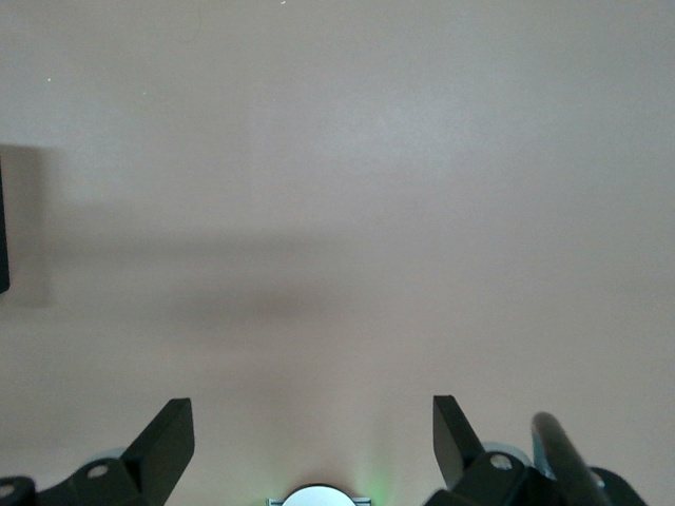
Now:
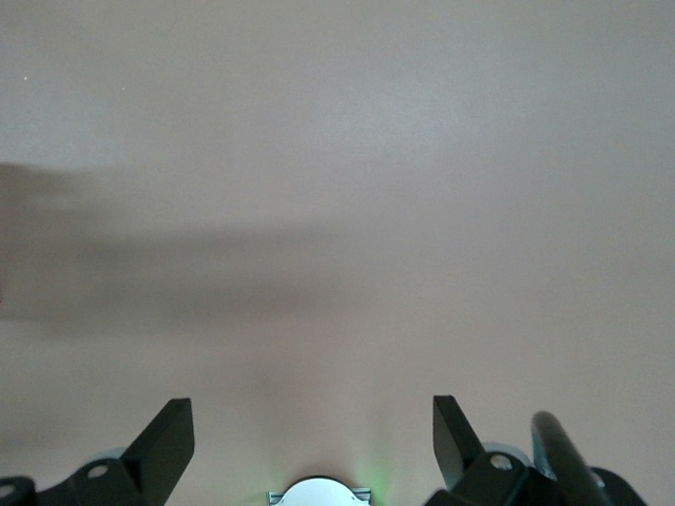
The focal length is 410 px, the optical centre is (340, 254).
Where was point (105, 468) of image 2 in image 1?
on the gripper
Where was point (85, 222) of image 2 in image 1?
[99, 223]
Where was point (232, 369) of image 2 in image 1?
[238, 374]
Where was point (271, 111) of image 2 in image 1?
[288, 120]
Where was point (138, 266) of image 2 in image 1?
[149, 267]
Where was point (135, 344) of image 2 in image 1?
[142, 345]
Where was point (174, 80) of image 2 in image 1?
[195, 87]
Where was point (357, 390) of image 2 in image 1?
[361, 398]
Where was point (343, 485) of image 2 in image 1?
[343, 494]
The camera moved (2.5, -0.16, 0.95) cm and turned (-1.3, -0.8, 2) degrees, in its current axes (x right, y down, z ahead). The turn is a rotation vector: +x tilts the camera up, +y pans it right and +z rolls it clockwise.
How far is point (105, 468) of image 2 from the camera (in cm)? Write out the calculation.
In image 1: it moves with the camera, so can't triangulate
Depth: about 10.5 cm
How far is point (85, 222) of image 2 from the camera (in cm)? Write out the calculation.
In image 1: (99, 223)
Lens distortion: small
Corrected for the turn = (99, 223) rotated by (1.3, 0.8, -2) degrees = (105, 222)
Disparity in x = 105 - 85 = 20 px
Pixels from centre = 105 - 340 = -235 px
Depth = (focal length * move right - pixels from centre * move ahead) / disparity = (410 * 2.5 - (-235) * 0.95) / 20 = (1025 - (-223.25)) / 20 = 1248.25 / 20 = 62.4 cm
